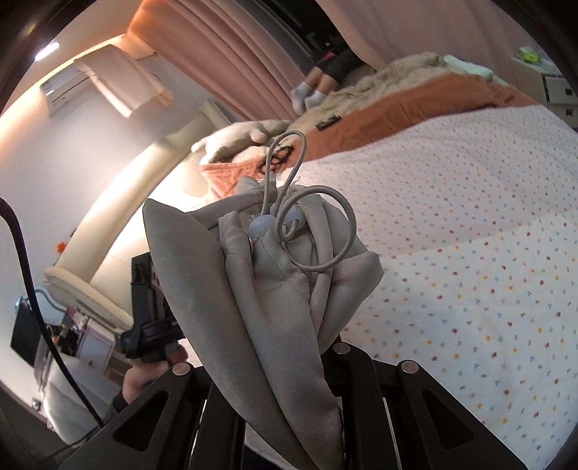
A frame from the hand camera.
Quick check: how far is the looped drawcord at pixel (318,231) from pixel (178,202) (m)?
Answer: Roughly 1.402m.
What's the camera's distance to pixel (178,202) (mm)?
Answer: I'd estimate 1257mm.
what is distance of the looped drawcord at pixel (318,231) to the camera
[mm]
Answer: Roughly 96mm from the viewpoint.
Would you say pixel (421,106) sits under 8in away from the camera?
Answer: No
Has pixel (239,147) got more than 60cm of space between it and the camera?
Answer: Yes
